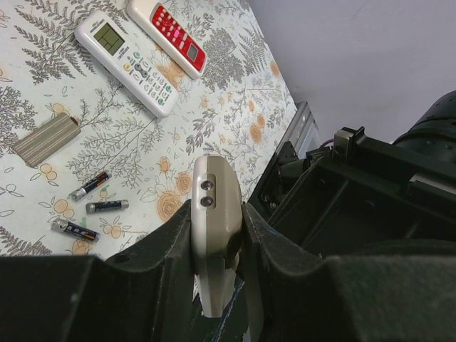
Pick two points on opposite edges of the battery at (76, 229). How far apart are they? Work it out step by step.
Physical size ≈ 4.4 cm
Edges: (52, 222), (99, 237)
Size in the image = √((99 - 52)² + (237 - 222)²) = 49 px
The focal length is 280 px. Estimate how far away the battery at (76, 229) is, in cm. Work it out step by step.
Depth = focal length × physical size / size in the image = 280 × 4.4 / 49 = 25.1 cm
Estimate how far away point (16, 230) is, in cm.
22.6
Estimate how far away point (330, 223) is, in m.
0.150
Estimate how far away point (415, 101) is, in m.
0.649
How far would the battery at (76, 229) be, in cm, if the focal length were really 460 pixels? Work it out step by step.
Depth = focal length × physical size / size in the image = 460 × 4.4 / 49 = 41.3 cm
